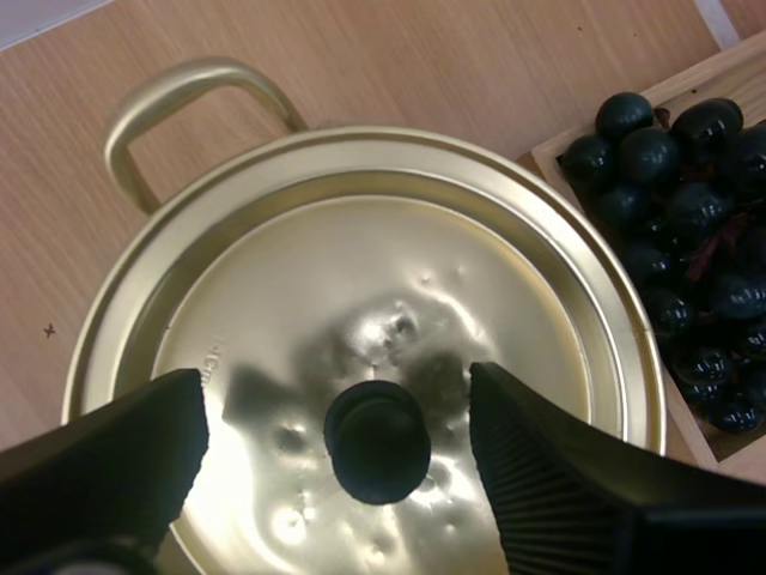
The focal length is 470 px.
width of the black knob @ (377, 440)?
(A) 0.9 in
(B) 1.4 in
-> A
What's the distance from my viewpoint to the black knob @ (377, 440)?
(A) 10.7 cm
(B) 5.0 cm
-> A
